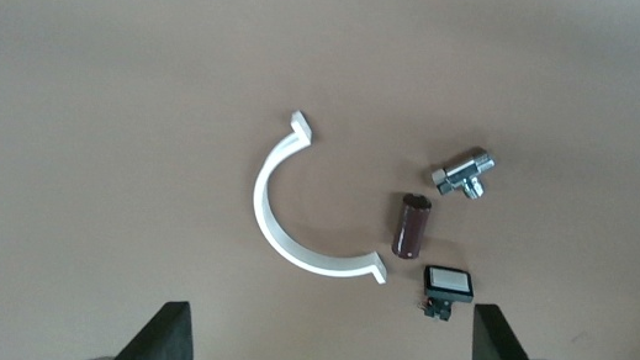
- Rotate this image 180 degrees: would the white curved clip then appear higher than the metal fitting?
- Yes.
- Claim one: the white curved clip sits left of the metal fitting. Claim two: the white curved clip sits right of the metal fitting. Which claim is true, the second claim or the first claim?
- The first claim.
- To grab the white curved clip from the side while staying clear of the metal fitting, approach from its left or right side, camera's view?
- Left.
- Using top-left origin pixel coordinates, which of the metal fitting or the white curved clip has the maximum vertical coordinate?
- The white curved clip.
